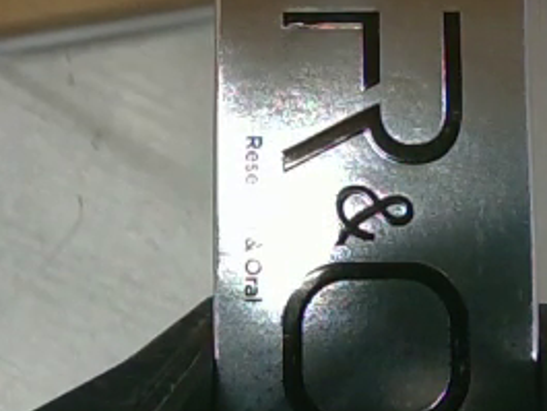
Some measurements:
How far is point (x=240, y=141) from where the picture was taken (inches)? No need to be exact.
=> ~5 in
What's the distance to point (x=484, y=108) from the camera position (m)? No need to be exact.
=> ~0.12 m
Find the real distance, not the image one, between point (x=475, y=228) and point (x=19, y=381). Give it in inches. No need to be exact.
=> ~5 in
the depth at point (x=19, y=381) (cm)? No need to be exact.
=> ~21 cm
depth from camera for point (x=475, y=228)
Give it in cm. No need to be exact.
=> ~12 cm
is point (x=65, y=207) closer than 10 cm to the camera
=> nope
